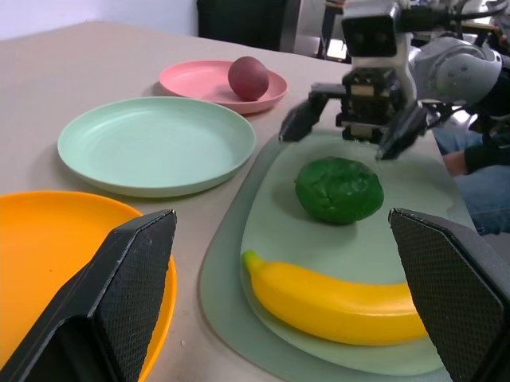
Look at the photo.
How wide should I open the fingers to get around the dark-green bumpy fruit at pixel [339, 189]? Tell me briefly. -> Around 0.063 meters across.
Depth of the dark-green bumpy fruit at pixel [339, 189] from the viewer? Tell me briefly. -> That's 0.235 meters.
